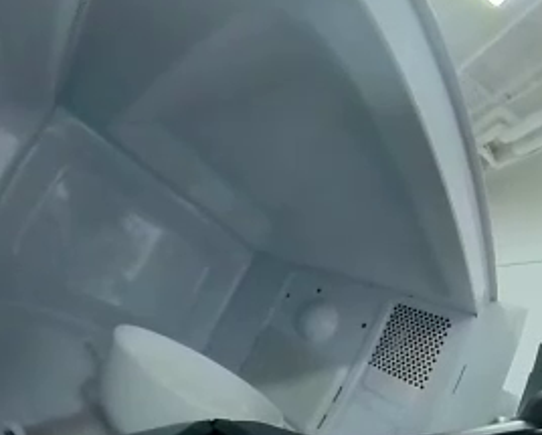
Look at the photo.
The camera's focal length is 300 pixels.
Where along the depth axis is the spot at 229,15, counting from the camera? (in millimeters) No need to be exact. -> 95 mm
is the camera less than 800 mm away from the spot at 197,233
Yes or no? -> yes
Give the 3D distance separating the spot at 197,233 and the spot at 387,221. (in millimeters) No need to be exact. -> 229 mm
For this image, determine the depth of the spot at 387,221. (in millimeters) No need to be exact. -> 163 mm
